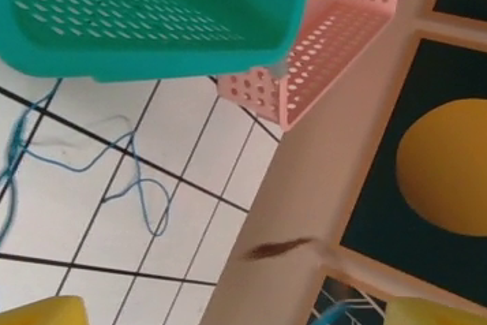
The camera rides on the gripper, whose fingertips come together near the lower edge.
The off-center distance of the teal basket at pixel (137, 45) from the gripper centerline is 4.7 cm left.
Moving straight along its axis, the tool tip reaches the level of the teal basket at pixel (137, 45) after 18.4 cm.
